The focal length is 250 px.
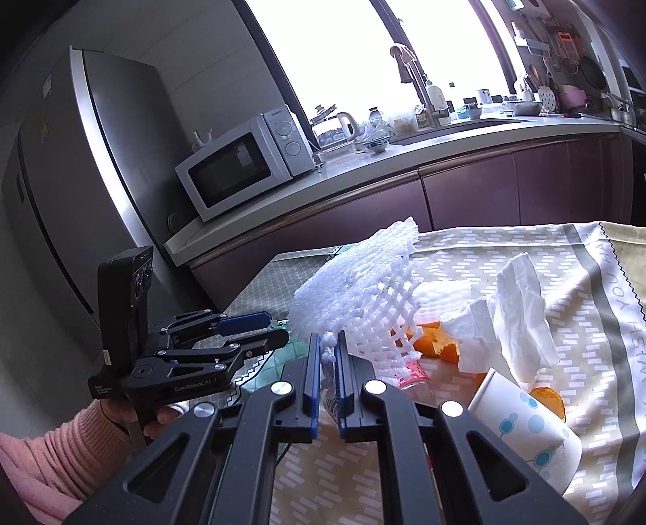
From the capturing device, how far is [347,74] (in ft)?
3.06

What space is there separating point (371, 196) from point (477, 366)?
0.54 meters

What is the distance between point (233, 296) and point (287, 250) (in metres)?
0.24

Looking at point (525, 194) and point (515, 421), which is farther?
point (525, 194)

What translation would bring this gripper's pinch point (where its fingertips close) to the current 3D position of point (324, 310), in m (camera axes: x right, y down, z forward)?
(-0.001, -0.020, 0.006)

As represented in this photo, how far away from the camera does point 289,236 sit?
25.65 inches

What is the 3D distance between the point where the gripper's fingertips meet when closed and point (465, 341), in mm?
84

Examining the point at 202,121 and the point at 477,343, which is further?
the point at 202,121

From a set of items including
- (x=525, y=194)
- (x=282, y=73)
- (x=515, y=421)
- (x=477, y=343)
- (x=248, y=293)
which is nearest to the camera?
(x=515, y=421)

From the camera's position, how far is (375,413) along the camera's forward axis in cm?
7.0

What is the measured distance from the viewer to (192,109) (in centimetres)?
86.7

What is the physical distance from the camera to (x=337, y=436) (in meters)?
0.17

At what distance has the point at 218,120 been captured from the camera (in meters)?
0.92

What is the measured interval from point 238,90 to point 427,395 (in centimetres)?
128.5

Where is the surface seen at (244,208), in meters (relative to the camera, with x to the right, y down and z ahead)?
(-0.250, -0.219, 0.718)

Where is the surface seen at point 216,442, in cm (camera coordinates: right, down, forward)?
(-3.3, 5.0, 5.8)

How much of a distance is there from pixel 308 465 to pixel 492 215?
2.557ft

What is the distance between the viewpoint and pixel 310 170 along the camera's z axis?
0.81 meters

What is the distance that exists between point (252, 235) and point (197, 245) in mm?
178

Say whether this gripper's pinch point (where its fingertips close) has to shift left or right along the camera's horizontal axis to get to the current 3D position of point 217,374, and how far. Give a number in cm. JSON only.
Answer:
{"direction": "left", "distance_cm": 7.2}

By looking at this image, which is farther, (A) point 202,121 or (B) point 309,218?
(A) point 202,121

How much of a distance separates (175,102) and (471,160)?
1305 millimetres

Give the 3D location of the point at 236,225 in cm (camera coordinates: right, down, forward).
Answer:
(-23.8, -14.7, 62.9)

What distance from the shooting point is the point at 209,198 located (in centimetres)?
78.6

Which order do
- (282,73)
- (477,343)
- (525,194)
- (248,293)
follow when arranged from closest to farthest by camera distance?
(477,343) < (248,293) < (525,194) < (282,73)

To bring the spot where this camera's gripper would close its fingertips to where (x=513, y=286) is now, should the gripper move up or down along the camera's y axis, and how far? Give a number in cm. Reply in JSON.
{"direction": "up", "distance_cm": 3.2}

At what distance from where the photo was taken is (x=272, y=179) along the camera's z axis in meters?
0.74
